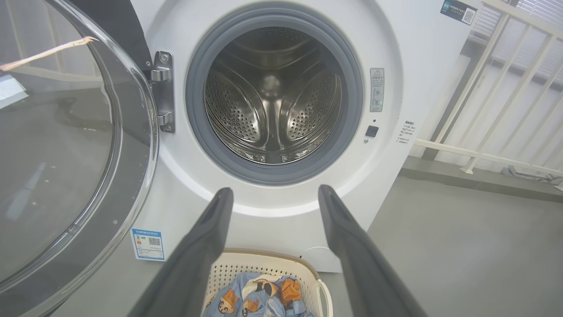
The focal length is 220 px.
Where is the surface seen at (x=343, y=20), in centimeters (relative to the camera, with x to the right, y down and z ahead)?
(9.7, -20.4, 33.2)

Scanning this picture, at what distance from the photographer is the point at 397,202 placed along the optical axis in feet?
3.418

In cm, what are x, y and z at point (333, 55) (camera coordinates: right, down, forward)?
(8.9, -16.4, 36.6)

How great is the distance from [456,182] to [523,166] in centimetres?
53.7

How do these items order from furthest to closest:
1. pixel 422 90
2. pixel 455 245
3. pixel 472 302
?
pixel 455 245, pixel 472 302, pixel 422 90

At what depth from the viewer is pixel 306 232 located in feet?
1.737

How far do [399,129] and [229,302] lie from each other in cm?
48.8

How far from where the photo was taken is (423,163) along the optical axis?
140.5 centimetres

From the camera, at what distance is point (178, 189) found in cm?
43.6

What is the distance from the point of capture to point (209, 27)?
1.063 feet

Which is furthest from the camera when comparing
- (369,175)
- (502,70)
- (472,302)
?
(502,70)

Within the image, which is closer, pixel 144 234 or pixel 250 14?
pixel 250 14

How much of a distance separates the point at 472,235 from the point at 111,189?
1265 mm

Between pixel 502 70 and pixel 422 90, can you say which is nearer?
pixel 422 90

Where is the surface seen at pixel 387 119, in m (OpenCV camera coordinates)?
(0.206, -0.064, 0.419)

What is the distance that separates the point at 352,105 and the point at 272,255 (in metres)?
0.371

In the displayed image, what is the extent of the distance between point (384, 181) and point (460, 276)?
0.579 metres

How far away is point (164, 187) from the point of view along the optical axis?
0.432 m

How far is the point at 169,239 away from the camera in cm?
50.8

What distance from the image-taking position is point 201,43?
1.101ft

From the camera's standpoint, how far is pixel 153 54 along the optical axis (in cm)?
32.6

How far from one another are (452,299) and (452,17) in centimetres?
76.3

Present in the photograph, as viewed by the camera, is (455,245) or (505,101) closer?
(455,245)
